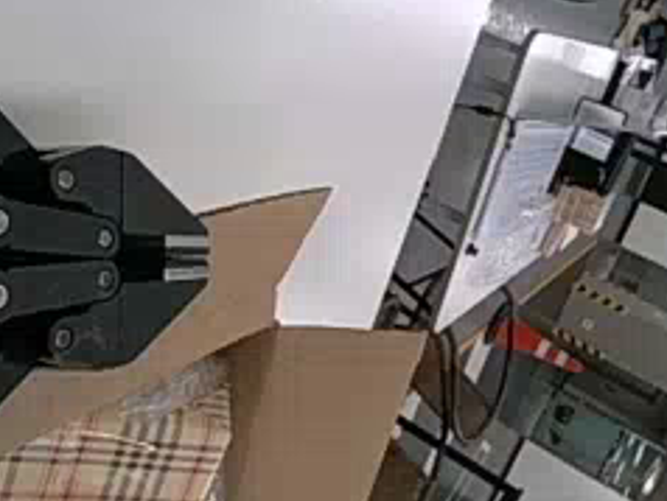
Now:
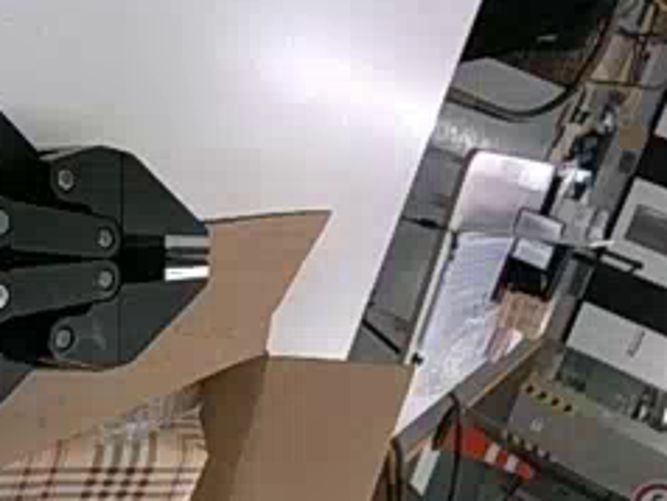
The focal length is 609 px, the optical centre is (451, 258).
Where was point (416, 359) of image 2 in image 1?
[470, 251]
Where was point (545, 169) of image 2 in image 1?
[608, 55]
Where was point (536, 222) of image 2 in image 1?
[597, 111]
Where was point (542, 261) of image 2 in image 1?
[601, 153]
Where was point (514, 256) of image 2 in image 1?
[572, 147]
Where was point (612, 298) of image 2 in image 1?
out of view
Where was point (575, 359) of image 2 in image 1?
[630, 260]
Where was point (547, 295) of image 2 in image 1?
[605, 189]
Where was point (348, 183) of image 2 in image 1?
[405, 53]
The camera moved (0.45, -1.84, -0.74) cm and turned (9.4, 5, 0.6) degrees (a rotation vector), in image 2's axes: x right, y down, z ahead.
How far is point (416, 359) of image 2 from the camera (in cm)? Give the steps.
Same point in image 1: (470, 251)
Lens distortion: small
Corrected for the turn = (470, 251) rotated by (-9.4, -5, -0.6) degrees = (417, 352)
Disparity in y = 352 - 359 = -7 px, too small to triangulate
Estimated depth ≈ 113.5 cm
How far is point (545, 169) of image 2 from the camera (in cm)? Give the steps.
Same point in image 1: (608, 55)
Lens distortion: small
Corrected for the turn = (608, 55) rotated by (-9.4, -5, -0.6) degrees = (546, 163)
Disparity in y = 163 - 169 = -6 px, too small to triangulate
Estimated depth ≈ 146.1 cm
